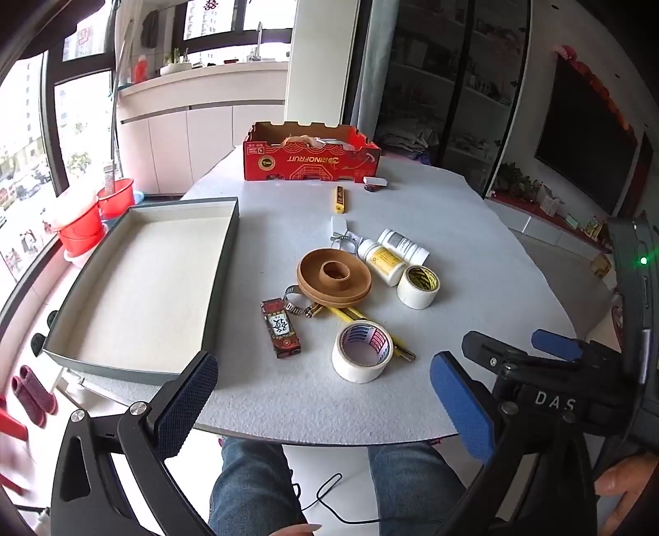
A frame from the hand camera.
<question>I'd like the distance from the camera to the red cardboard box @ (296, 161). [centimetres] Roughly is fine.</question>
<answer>I'd estimate 48 cm.</answer>
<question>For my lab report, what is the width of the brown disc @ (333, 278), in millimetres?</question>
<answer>Probably around 84 mm.</answer>
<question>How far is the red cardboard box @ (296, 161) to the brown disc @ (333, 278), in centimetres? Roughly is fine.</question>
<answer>My estimate is 31 cm.</answer>
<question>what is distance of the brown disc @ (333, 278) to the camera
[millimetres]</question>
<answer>The camera is 295 mm from the brown disc @ (333, 278).</answer>
